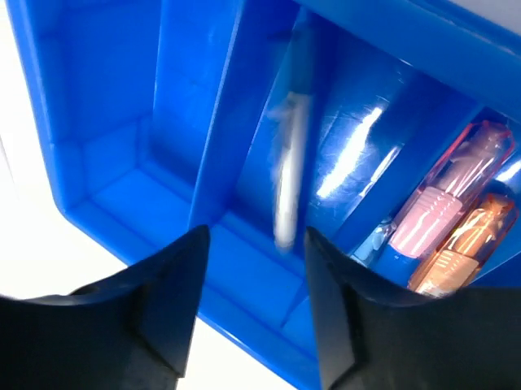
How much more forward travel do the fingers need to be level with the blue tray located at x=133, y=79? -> Around 10.2 cm to go.
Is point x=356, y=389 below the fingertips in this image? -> Yes.
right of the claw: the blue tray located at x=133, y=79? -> No
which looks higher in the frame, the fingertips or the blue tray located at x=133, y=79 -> The blue tray located at x=133, y=79 is higher in the frame.
